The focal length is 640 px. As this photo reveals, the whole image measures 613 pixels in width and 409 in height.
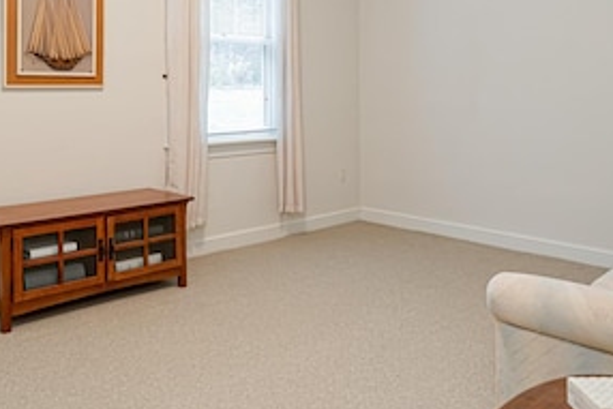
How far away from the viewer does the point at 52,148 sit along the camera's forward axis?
3.72m

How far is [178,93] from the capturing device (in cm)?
423

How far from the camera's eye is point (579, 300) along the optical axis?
5.81 feet

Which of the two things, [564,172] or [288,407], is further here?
[564,172]

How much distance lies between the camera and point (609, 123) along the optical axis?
13.9 feet

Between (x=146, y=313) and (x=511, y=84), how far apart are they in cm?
298

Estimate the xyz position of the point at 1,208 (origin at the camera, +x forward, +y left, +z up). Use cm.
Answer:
(345, 167, -2)

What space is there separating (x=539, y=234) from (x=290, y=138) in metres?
1.89

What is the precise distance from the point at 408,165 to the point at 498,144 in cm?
82

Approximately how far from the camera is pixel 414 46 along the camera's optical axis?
5.17 m

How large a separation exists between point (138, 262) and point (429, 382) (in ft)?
5.81

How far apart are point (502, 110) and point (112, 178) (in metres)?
2.80

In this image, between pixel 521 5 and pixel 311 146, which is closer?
pixel 521 5

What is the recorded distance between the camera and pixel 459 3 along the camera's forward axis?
483 centimetres

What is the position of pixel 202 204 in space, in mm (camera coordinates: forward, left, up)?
(4444, 726, 17)

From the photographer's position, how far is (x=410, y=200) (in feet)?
17.8

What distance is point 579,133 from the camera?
4.38m

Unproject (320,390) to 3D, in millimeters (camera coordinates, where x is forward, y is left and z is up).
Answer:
(2637, -45, -705)

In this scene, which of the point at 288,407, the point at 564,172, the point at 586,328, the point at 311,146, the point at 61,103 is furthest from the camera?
the point at 311,146

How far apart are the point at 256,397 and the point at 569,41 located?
10.5 ft

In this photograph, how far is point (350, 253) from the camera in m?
4.68

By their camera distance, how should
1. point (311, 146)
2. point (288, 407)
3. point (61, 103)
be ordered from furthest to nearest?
point (311, 146) > point (61, 103) > point (288, 407)

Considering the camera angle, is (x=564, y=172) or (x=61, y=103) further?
(x=564, y=172)
